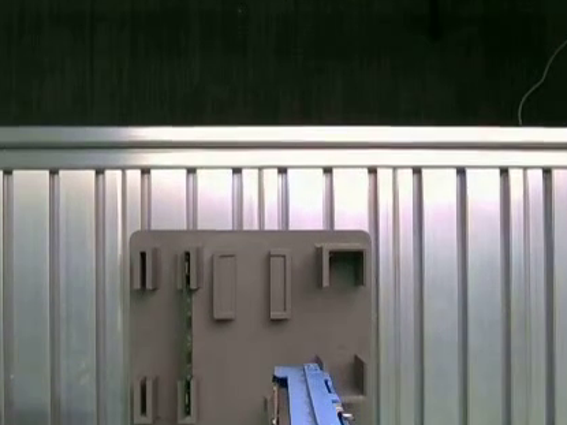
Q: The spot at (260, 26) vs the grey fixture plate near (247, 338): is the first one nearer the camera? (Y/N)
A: N
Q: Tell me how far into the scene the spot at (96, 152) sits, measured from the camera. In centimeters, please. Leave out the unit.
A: 47.1
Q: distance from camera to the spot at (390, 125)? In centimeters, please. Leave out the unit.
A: 132.4
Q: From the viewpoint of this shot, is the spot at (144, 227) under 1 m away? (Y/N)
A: Y
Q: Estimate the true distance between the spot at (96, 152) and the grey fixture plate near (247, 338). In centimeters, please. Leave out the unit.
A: 20.6
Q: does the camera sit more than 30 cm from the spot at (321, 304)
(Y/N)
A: Y
